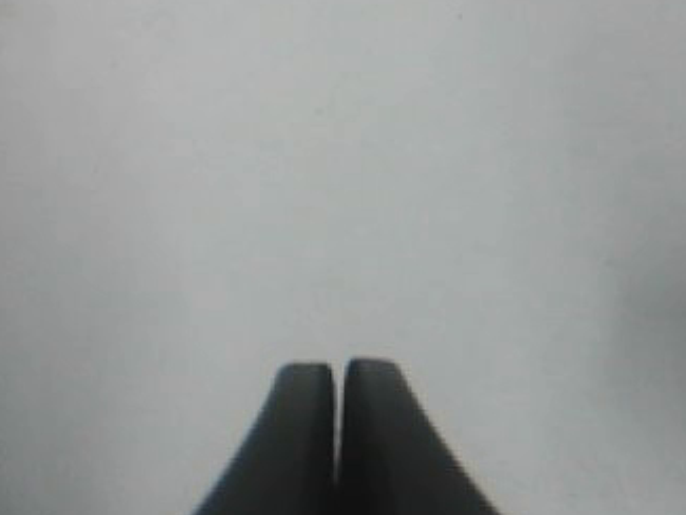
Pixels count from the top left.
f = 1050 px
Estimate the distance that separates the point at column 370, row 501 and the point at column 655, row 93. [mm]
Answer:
119 millimeters
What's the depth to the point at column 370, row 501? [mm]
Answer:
91 millimeters
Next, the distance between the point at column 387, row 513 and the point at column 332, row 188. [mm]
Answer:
132 millimeters
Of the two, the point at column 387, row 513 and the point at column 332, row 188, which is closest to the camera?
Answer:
the point at column 387, row 513
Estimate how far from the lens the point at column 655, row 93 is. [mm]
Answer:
186 millimeters
